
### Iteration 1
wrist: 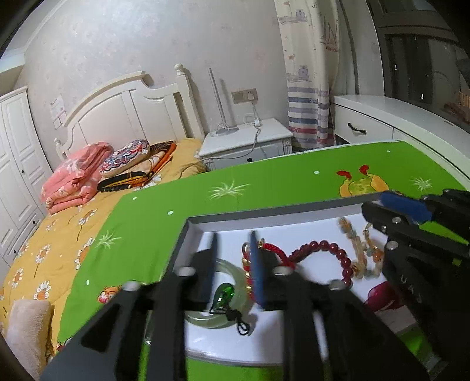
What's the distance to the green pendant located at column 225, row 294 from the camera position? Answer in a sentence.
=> The z-distance from the camera to the green pendant located at column 225, row 294 is 5.9 in.
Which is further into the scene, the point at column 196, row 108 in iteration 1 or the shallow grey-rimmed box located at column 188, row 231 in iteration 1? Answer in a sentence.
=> Comparing how far the point at column 196, row 108 in iteration 1 and the shallow grey-rimmed box located at column 188, row 231 in iteration 1 are from the camera, the farther is the point at column 196, row 108 in iteration 1.

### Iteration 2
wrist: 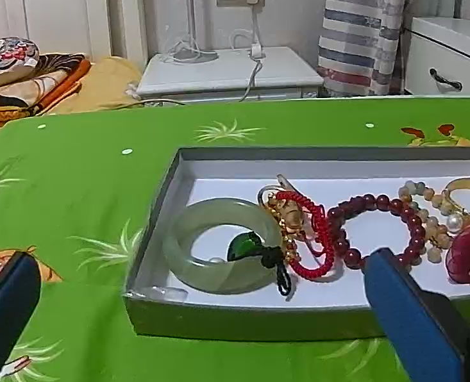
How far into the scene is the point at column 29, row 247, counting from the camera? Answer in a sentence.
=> From the look of it, the point at column 29, row 247 is 10.6 in from the camera.
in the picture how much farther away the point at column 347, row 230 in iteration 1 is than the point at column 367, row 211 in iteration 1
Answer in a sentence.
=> Taking the point at column 367, row 211 in iteration 1 as the reference, the point at column 347, row 230 in iteration 1 is farther away by 2.7 in.
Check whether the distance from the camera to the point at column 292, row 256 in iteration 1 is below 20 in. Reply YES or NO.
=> YES
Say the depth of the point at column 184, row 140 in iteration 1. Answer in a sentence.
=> The point at column 184, row 140 in iteration 1 is at a depth of 47.7 in.
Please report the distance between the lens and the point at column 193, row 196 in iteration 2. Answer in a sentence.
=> In camera coordinates, the point at column 193, row 196 in iteration 2 has a depth of 12.7 in.
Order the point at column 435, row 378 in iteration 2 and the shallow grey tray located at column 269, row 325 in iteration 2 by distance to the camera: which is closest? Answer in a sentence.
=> For the point at column 435, row 378 in iteration 2 versus the shallow grey tray located at column 269, row 325 in iteration 2, closer to the camera is the point at column 435, row 378 in iteration 2.
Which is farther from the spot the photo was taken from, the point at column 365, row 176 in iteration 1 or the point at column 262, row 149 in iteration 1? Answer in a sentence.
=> Out of the point at column 365, row 176 in iteration 1 and the point at column 262, row 149 in iteration 1, the one further from the camera is the point at column 262, row 149 in iteration 1.
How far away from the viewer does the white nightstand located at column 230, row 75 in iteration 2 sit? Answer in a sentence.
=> From the lens, the white nightstand located at column 230, row 75 in iteration 2 is about 43.4 in away.
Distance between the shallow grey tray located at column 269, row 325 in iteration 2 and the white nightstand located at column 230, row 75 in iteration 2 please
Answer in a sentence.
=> A string stretched from the shallow grey tray located at column 269, row 325 in iteration 2 to the white nightstand located at column 230, row 75 in iteration 2 would measure 38.9 in.
